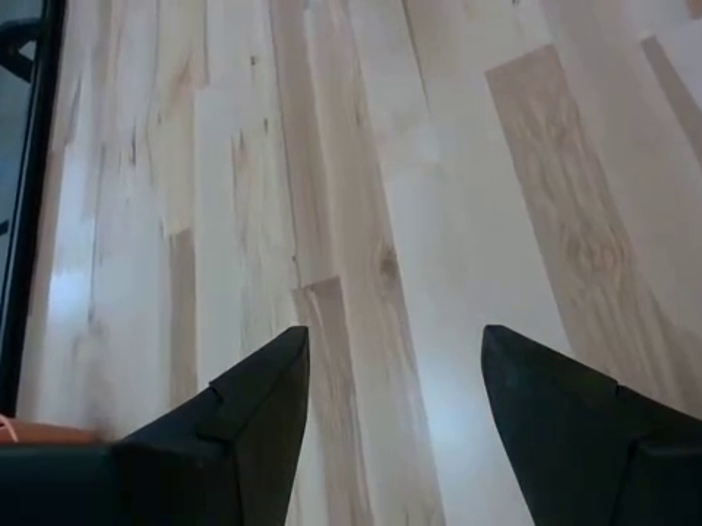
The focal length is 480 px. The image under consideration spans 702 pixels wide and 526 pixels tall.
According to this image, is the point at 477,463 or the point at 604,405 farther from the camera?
the point at 477,463

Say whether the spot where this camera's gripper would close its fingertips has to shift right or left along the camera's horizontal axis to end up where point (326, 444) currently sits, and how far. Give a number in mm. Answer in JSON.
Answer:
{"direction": "left", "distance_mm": 26}

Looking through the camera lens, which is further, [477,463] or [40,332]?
[40,332]

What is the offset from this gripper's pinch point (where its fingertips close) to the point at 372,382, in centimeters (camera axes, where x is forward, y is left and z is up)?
(19.3, -0.3, -5.6)

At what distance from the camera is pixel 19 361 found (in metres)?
0.467

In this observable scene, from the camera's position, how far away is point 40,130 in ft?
1.875

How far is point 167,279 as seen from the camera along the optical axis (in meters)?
0.411

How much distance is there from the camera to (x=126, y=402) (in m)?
0.391

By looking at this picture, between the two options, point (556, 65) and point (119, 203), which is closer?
point (556, 65)

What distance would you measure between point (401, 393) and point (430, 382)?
20 mm

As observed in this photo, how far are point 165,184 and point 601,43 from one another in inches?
14.68

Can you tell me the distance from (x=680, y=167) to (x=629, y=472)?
0.261m

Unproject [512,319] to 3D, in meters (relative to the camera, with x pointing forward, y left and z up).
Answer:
(0.275, -0.094, -0.033)

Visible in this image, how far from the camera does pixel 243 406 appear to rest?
67 millimetres

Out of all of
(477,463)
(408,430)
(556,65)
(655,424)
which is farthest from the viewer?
(556,65)

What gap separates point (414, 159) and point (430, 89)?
5.7 cm

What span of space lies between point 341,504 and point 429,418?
0.252 ft

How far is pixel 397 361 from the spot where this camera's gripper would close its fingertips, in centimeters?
19.5

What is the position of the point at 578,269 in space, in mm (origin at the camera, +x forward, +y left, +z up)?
(267, -129, -4)

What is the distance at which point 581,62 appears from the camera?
30.2 centimetres

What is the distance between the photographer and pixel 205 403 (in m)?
0.069

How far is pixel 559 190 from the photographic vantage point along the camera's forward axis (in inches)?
11.23

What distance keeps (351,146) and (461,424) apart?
0.702 feet

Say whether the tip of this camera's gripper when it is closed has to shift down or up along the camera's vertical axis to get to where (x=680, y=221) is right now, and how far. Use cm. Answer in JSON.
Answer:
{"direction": "up", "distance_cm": 4.2}

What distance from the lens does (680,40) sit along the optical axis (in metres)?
0.279

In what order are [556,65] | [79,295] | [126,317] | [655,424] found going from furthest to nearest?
[79,295] > [126,317] > [556,65] > [655,424]

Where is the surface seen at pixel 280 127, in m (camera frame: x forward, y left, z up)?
(0.404, 0.060, 0.115)
